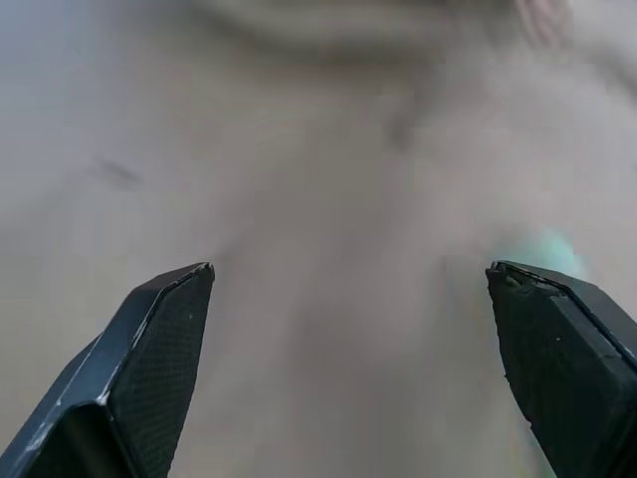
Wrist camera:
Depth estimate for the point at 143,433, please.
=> 6.3 centimetres
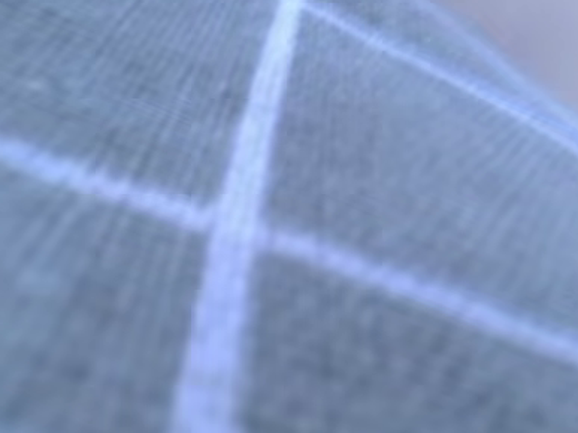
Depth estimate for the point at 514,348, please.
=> 6.7 centimetres
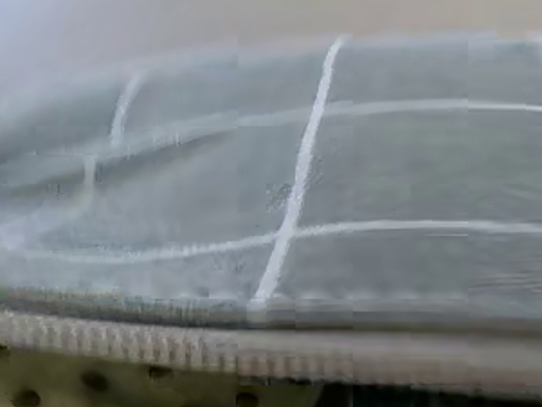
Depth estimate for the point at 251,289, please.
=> 7.0 centimetres
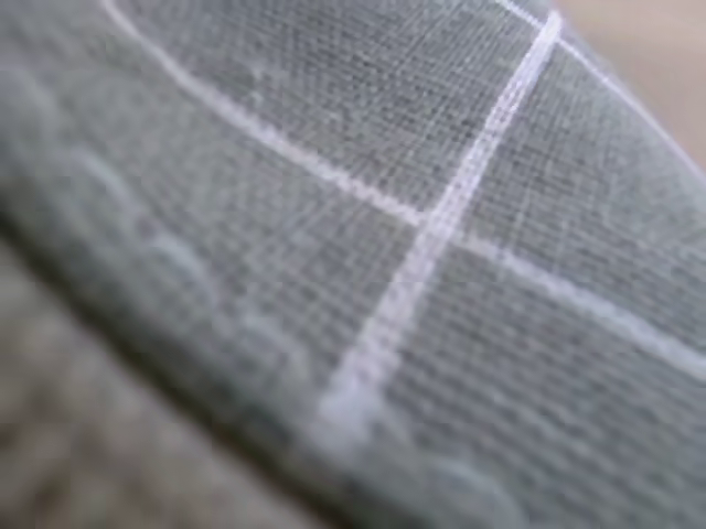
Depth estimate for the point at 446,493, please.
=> 9.3 centimetres
